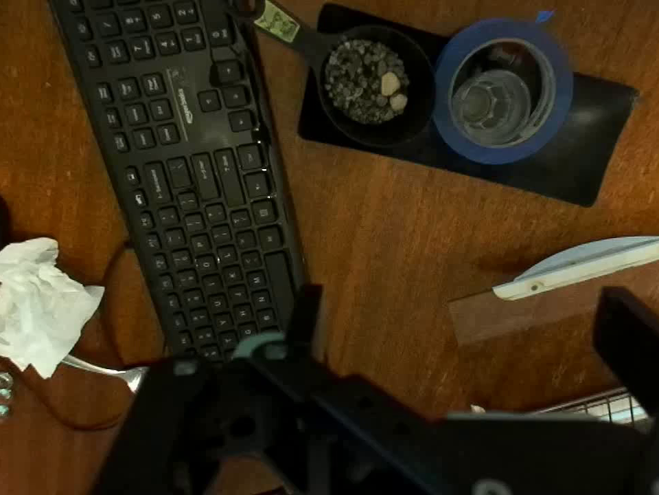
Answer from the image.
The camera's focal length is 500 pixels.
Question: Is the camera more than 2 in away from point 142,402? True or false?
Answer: true

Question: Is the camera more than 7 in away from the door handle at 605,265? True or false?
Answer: true

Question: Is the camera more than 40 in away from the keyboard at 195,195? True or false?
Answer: false

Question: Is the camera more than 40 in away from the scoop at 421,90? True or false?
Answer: false

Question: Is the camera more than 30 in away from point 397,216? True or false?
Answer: false

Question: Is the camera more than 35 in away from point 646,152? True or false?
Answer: false

